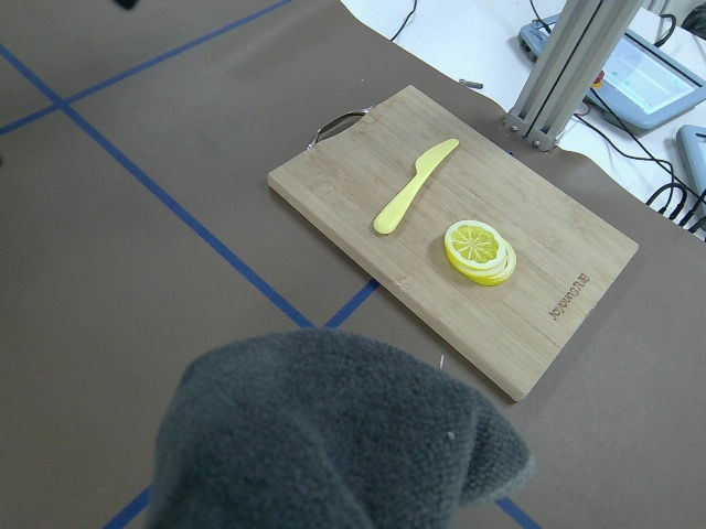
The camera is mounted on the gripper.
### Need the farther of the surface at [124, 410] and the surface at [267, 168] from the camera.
surface at [267, 168]

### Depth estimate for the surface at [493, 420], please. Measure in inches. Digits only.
6.6

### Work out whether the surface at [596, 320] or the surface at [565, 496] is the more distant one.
surface at [596, 320]

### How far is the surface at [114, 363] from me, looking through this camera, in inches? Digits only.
16.3

